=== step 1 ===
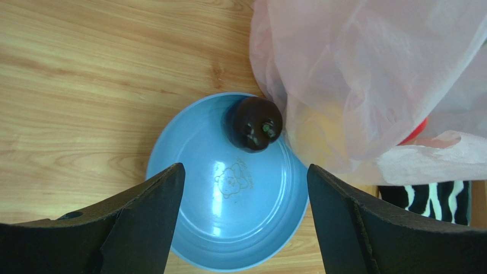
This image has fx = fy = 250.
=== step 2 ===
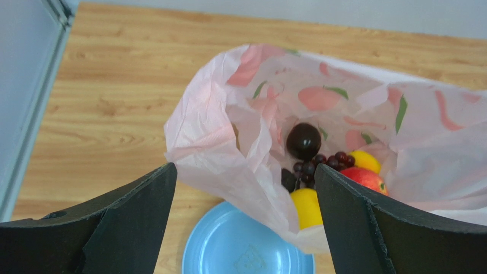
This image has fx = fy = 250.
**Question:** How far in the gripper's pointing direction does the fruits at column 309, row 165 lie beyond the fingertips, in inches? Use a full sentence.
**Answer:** In the gripper's forward direction, the gap from the tips to the fruits at column 309, row 165 measures 6.4 in.

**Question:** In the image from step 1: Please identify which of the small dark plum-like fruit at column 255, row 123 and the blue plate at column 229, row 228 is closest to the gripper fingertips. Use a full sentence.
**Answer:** Relative to the fingertips, the closer of the small dark plum-like fruit at column 255, row 123 and the blue plate at column 229, row 228 is the small dark plum-like fruit.

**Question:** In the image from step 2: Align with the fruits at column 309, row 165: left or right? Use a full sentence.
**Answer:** To reach the fruits at column 309, row 165, the hand has to go right.

